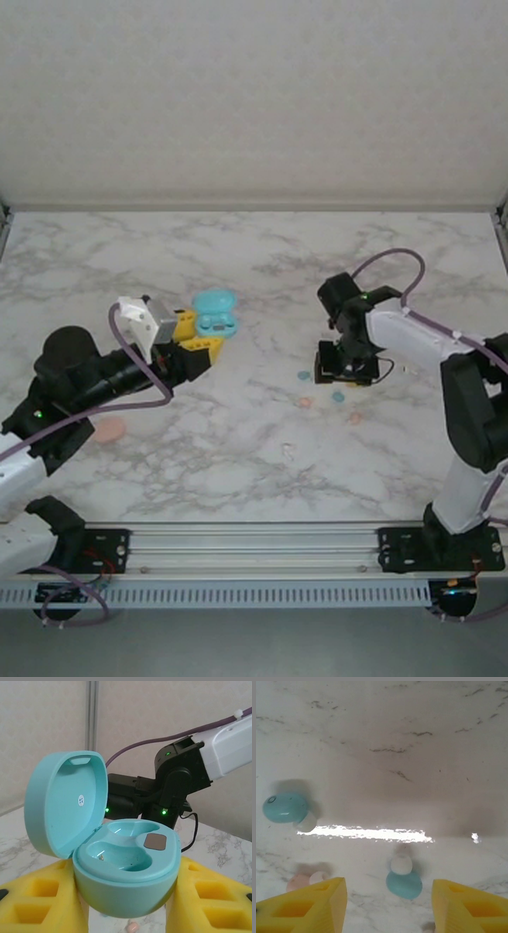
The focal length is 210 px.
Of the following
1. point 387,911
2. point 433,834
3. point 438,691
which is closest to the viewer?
point 438,691

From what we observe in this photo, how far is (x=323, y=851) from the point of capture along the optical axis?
0.417 ft

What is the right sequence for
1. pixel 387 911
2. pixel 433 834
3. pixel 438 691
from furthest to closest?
pixel 387 911
pixel 433 834
pixel 438 691

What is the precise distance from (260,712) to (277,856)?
3.35 inches

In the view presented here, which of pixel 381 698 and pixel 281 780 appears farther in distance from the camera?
pixel 281 780

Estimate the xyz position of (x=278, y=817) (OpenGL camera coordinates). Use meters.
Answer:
(-0.052, -0.005, -0.104)

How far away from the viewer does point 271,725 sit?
0.329 ft

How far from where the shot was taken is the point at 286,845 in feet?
0.423

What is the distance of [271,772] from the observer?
110mm

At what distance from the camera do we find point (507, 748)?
89mm

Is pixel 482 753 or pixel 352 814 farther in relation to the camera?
pixel 352 814

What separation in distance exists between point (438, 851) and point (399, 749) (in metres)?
0.061

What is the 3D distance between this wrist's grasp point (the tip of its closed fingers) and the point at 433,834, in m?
0.036

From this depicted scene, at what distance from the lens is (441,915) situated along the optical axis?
78 millimetres

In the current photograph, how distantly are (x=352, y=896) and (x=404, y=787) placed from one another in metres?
0.085

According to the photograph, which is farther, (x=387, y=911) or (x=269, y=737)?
(x=387, y=911)

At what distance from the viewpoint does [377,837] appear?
11.7 centimetres

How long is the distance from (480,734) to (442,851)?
6.4 centimetres

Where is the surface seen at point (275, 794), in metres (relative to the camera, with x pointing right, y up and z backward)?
(-0.059, 0.007, -0.115)

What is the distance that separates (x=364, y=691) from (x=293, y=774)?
0.055 metres

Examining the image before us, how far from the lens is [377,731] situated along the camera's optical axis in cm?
9.4

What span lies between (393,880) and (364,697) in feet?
0.309

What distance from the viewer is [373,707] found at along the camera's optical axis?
90 millimetres

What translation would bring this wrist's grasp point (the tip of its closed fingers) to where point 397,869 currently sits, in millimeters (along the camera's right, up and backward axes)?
(5, -1, -27)

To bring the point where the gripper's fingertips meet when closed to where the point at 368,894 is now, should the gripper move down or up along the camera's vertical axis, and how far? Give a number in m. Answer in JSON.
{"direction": "down", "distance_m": 0.022}

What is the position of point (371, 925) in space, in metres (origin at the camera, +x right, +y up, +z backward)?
(-0.008, -0.087, -0.149)

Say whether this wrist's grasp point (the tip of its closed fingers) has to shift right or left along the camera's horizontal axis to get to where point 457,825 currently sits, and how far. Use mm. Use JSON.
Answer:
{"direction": "right", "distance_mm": 36}
